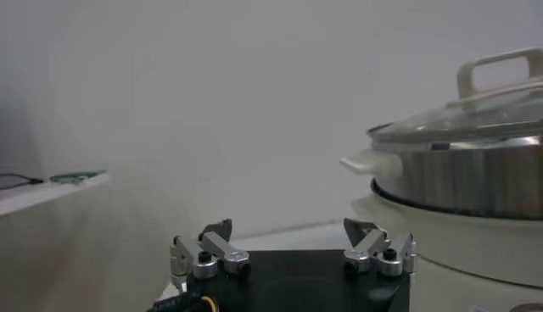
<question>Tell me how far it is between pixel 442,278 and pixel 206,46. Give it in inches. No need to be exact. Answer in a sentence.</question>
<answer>The 3D distance between pixel 442,278 and pixel 206,46 comes to 23 in.</answer>
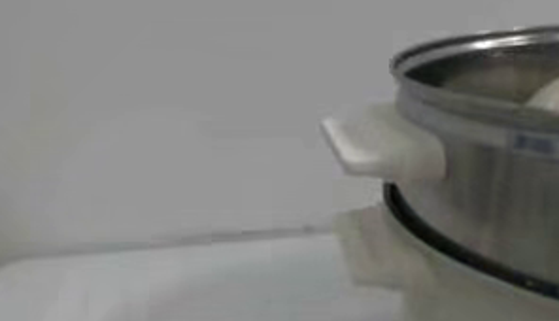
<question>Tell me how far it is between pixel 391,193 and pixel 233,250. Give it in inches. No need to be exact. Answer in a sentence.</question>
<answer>The 3D distance between pixel 391,193 and pixel 233,250 comes to 13 in.</answer>
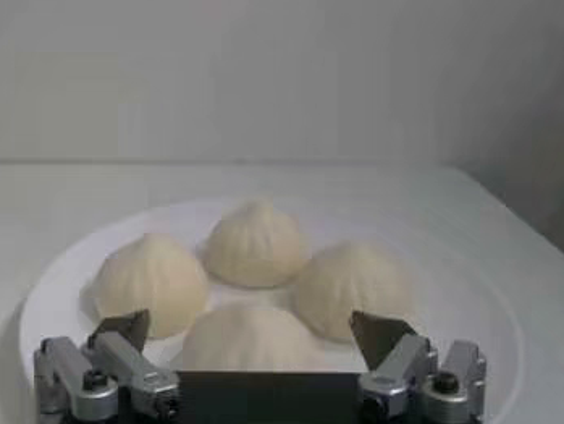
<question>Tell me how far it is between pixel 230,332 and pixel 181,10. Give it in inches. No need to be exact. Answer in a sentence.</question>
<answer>The 3D distance between pixel 230,332 and pixel 181,10 comes to 17 in.</answer>
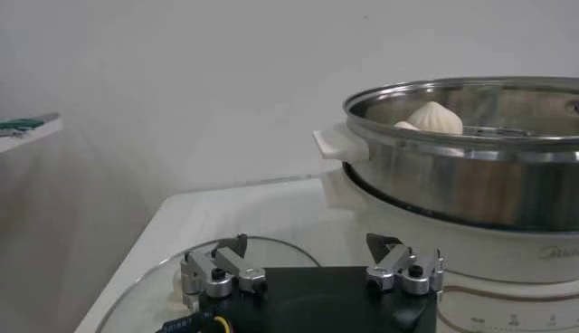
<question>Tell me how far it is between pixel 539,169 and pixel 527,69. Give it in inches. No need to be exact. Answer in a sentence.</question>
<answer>The 3D distance between pixel 539,169 and pixel 527,69 comes to 23 in.</answer>
